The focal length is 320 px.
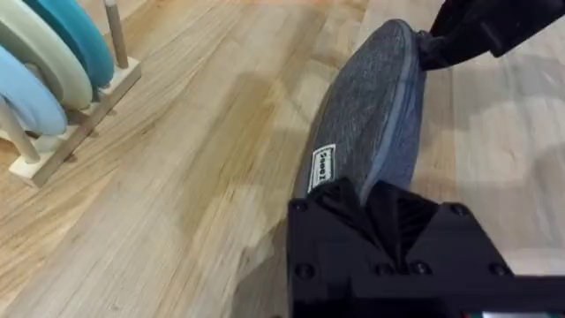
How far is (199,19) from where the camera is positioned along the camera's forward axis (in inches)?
13.77

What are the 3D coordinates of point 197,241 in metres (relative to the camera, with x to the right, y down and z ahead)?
(-0.056, 0.054, 0.220)

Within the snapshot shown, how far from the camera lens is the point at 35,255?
0.625 ft

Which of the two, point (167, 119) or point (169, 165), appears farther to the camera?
point (167, 119)

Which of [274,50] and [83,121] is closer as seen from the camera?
[83,121]

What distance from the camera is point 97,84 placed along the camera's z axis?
223mm

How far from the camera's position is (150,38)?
0.314 metres

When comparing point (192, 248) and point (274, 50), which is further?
point (274, 50)

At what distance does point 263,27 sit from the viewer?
373 millimetres

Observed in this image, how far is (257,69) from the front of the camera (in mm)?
331

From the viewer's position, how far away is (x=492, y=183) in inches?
13.00

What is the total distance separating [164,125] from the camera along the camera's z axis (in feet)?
0.864

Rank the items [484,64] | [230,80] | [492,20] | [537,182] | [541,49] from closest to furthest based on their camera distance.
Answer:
[492,20]
[230,80]
[537,182]
[484,64]
[541,49]

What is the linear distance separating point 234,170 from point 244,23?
0.198 metres

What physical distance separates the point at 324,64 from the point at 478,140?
19.5 cm

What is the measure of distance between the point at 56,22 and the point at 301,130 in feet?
0.640

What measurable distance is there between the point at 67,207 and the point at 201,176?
0.292 ft

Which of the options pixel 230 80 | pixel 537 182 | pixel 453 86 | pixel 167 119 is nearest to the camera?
pixel 167 119

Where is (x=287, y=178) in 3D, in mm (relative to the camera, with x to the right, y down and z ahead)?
(6, 14, 267)

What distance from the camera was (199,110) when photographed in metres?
0.282

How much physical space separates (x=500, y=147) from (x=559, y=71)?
0.277m

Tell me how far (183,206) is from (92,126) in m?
0.094

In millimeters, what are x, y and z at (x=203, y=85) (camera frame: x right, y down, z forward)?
(-71, -72, 299)
